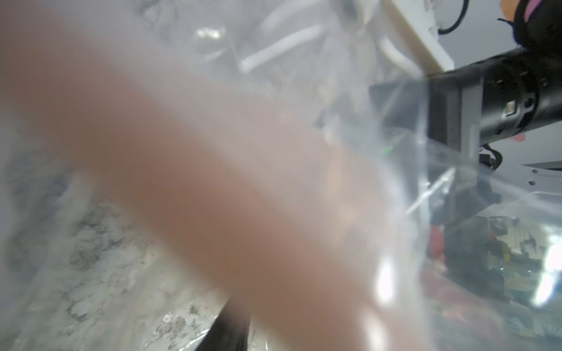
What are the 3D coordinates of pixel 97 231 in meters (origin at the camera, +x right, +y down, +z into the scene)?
(-0.116, 0.030, 0.122)

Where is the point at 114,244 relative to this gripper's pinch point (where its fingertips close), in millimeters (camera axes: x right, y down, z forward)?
(-109, -11, 32)

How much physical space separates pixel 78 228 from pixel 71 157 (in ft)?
0.146

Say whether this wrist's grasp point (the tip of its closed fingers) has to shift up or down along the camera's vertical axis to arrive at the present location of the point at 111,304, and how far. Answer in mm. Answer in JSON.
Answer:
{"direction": "down", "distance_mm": 24}

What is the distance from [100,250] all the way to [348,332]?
0.484 feet

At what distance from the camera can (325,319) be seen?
0.144 metres

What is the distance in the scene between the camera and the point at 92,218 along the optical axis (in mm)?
121

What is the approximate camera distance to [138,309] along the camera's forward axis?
13.3 centimetres

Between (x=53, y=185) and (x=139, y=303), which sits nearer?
(x=53, y=185)

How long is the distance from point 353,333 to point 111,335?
0.151 metres

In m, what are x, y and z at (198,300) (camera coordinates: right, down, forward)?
(-0.069, 0.091, 0.158)

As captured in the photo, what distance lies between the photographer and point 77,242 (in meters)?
0.116

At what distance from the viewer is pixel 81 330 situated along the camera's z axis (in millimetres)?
115

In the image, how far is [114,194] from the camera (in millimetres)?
136

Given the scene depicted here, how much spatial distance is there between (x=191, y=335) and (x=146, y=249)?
0.074 metres

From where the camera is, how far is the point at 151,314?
0.138 m

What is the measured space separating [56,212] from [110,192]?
0.088 ft

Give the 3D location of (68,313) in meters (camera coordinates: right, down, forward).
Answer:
(-0.123, 0.072, 0.112)

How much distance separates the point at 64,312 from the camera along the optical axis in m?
0.111

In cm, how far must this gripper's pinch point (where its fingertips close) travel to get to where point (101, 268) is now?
11.7

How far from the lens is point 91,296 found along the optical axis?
4.67 inches

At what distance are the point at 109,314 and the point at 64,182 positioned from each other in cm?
8.1
